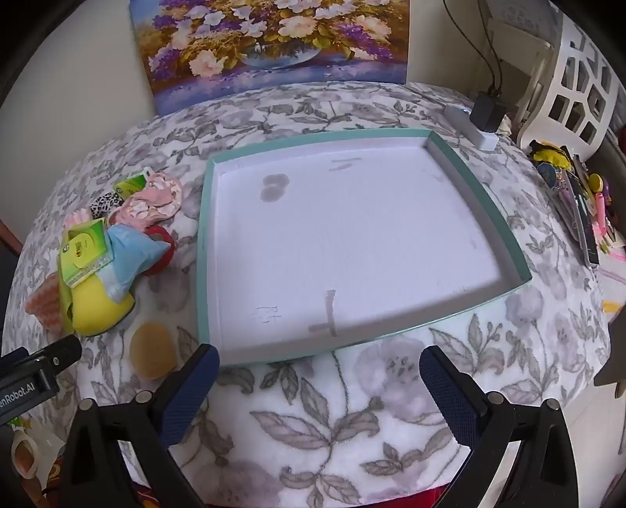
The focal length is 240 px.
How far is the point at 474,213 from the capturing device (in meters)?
0.222

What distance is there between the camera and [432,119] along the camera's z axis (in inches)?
12.62

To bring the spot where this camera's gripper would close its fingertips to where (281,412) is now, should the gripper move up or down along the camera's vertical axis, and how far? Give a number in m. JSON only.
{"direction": "down", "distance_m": 0.063}

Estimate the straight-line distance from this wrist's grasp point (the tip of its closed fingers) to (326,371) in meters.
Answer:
0.051

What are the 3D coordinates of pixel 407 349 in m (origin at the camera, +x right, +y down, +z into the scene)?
(0.070, 0.057, 0.170)

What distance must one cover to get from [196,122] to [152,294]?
13.81 inches

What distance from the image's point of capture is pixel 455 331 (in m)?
0.174

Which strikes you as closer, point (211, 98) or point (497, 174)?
point (497, 174)

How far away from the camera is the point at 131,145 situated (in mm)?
346

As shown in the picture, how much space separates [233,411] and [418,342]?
0.500 feet

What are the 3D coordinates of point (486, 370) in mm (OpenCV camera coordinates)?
(144, 81, 155)

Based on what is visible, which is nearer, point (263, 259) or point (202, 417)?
point (202, 417)

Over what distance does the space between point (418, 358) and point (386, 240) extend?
0.347 ft

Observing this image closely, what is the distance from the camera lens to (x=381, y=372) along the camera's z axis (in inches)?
6.45

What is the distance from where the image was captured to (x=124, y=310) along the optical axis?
0.176 meters

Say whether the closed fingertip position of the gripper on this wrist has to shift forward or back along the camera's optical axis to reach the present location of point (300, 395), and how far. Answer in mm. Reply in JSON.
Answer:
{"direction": "forward", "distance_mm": 29}

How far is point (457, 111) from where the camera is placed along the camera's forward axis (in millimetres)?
301

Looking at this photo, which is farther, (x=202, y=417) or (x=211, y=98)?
(x=211, y=98)

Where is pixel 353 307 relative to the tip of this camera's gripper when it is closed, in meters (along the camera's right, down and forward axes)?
(0.027, -0.011, 0.056)

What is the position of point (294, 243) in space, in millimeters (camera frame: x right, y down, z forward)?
(-20, -28, 212)

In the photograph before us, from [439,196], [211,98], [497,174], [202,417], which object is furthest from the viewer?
[211,98]

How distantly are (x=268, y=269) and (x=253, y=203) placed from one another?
81 mm

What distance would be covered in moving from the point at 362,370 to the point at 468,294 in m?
0.117

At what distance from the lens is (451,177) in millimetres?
247

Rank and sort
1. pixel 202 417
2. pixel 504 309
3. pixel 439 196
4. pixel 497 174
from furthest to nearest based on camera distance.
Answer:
1. pixel 497 174
2. pixel 439 196
3. pixel 504 309
4. pixel 202 417

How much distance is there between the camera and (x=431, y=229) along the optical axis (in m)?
0.215

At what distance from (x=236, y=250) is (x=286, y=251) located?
47mm
